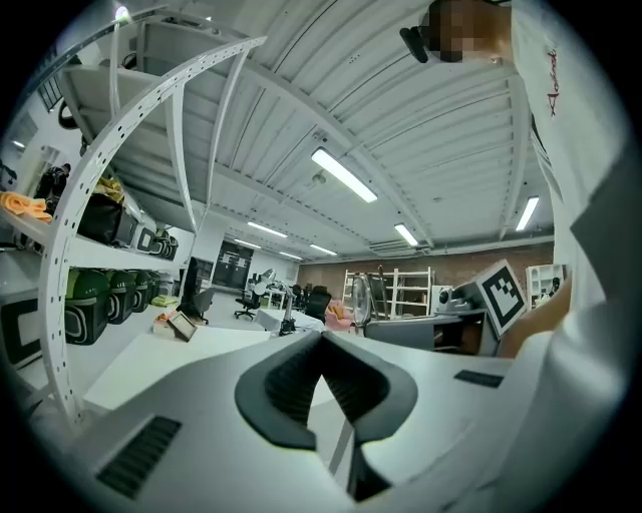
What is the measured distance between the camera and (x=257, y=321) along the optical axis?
1.802 metres

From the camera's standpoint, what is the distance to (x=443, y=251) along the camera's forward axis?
11.713 ft

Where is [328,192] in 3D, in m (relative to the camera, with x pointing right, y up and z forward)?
(0.164, 1.202, 2.804)

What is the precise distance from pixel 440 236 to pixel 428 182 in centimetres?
231.3

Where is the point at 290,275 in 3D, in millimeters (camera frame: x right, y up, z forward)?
(-1059, -730, 5315)

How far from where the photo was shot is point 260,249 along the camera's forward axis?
4.819 meters

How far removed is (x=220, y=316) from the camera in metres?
2.926

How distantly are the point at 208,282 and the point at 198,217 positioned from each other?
6.766 feet

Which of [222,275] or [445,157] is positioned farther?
[222,275]

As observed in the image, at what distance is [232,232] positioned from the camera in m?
4.644

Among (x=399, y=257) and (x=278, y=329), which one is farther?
(x=399, y=257)

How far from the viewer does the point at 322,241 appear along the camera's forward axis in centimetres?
516.9

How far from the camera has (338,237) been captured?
4.801 metres

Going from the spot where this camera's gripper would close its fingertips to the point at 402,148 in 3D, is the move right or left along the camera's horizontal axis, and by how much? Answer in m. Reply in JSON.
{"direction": "right", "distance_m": 1.056}

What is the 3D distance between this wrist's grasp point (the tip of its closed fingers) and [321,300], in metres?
2.988

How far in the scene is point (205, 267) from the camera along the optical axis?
13.724 feet

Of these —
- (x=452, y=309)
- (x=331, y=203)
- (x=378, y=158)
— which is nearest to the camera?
(x=452, y=309)

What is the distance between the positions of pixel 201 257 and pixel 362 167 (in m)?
5.062

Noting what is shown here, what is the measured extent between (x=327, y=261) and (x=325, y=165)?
153.81 inches

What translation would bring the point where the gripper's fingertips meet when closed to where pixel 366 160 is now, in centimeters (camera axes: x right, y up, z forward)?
(57.8, 123.9, 157.2)

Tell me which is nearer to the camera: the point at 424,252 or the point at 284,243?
the point at 424,252

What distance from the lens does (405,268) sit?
4.357 metres

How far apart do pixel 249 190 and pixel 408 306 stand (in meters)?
5.146

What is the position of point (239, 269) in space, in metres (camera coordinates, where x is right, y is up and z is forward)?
(-2.754, -0.490, 4.793)

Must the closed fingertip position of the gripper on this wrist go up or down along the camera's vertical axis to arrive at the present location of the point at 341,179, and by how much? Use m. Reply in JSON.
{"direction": "up", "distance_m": 1.054}

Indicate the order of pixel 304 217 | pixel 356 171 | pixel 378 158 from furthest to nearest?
pixel 304 217 > pixel 356 171 > pixel 378 158

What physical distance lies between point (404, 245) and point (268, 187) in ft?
12.808
